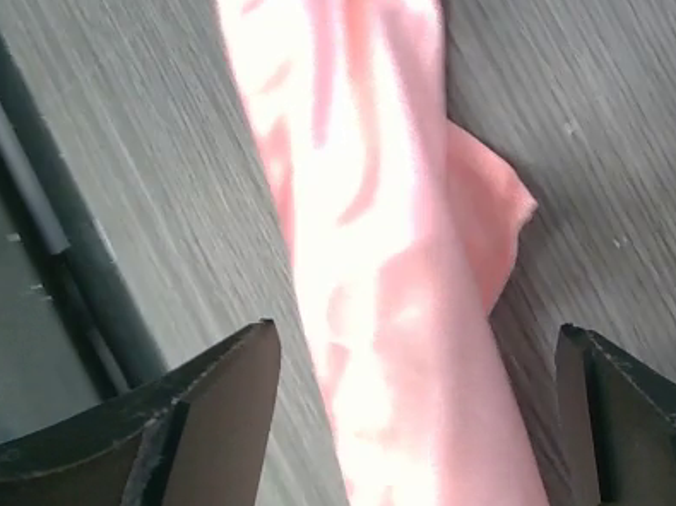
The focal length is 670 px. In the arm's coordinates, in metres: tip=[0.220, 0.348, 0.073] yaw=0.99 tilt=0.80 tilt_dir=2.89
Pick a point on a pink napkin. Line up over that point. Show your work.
Pink napkin: at (403, 214)
Going straight down, the gripper lands at: (457, 319)
Gap right in the image: about -0.015 m
Gap up in the image: about 0.028 m
Image right, in the arm's axes = (cos(yaw), sin(yaw)) = (cos(0.99), sin(0.99)) = (0.549, 0.836)
Image up, in the arm's axes = (-sin(yaw), cos(yaw)) = (-0.836, 0.549)
Move = gap right * image right + gap up * image up = -0.015 * (0.549, 0.836) + 0.028 * (-0.836, 0.549) = (-0.032, 0.003) m
Goal = tip + move = (0.220, 0.348) + (-0.032, 0.003) = (0.188, 0.351) m
Distance to move = sqrt((-0.032)^2 + 0.003^2) = 0.032 m
Lined up before moving (within 0.02 m)? 0.032 >= 0.02, so no
